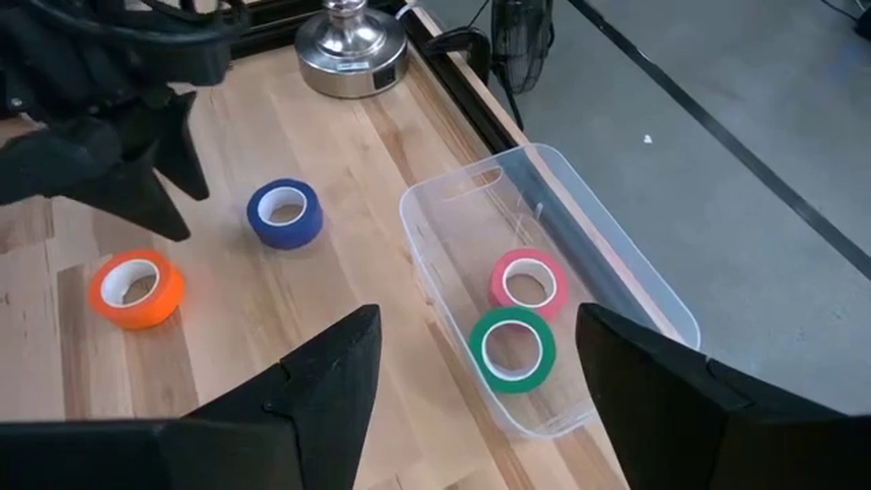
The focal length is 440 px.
The red tape roll at pixel (531, 263) doesn't move. Which way, right or left, does the blue roll at pixel (286, 236) need to travel in the image to reach it?
[A] right
[B] left
-> [A]
From the viewpoint of the camera, is the blue roll at pixel (286, 236) to the right or left of the green roll at pixel (506, 381)?
[A] right
[B] left
-> [B]
Is the blue roll at pixel (286, 236) narrow enough relative to a 3 cm gripper opening?
[A] Yes
[B] No
-> [B]
Is the green roll at pixel (506, 381) wider than a width of 2 cm?
[A] Yes
[B] No
-> [A]
